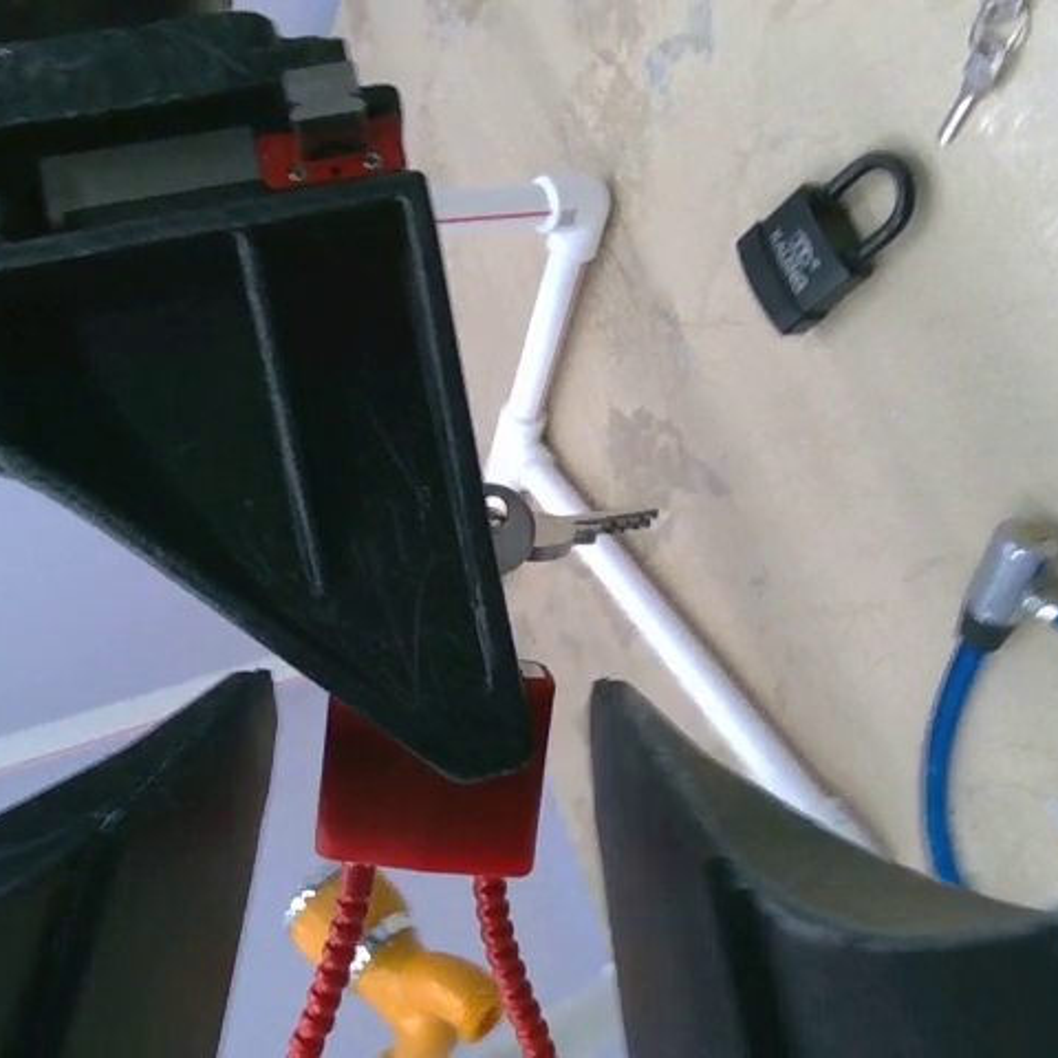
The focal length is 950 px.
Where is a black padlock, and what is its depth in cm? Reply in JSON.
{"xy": [805, 254], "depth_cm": 43.9}
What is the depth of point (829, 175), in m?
0.449
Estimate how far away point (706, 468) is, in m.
0.564
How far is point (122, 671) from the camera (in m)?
0.736
